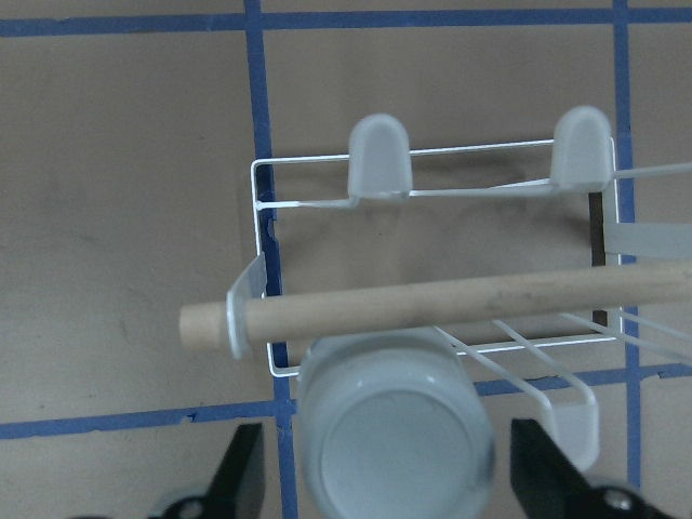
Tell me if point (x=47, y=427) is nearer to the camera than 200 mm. No.
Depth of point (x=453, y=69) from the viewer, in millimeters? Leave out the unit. 315
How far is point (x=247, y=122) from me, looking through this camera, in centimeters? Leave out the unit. 30.5
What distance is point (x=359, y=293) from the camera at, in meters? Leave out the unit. 0.150
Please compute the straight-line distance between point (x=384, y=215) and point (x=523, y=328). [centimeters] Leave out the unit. 12.1
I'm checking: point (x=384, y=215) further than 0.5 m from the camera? No.
